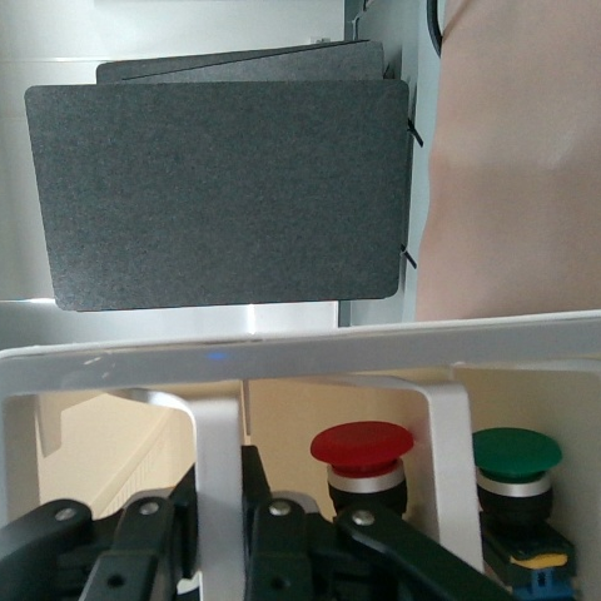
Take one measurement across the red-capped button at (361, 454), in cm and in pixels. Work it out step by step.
Real size ≈ 2.0 cm
Opposite edges: (361, 422), (361, 477)
Apparent size = 477 - 422 = 55 px
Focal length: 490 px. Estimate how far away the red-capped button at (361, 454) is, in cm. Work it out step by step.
Depth = focal length · real size / apparent size = 490 · 2.0 / 55 = 17.8 cm
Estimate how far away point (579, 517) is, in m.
0.186
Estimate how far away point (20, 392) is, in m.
0.133
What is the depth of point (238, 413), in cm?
12.9
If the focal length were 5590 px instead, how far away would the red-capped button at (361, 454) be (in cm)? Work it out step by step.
Depth = focal length · real size / apparent size = 5590 · 2.0 / 55 = 203.3 cm
